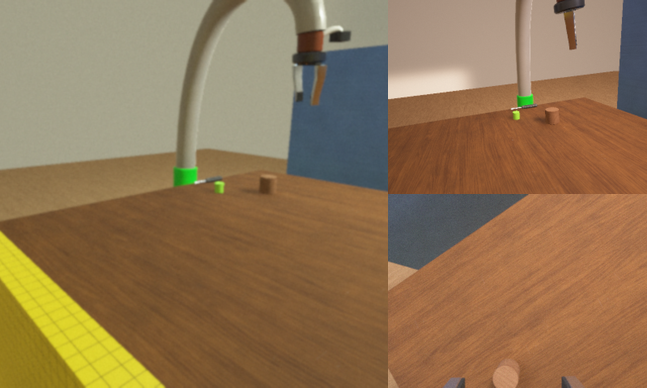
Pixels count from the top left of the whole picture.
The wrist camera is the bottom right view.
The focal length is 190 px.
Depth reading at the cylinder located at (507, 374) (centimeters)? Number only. 34.8
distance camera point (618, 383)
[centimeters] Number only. 37.7
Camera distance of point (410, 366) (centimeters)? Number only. 41.4
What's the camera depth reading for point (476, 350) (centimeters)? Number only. 40.4
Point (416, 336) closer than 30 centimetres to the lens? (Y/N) N
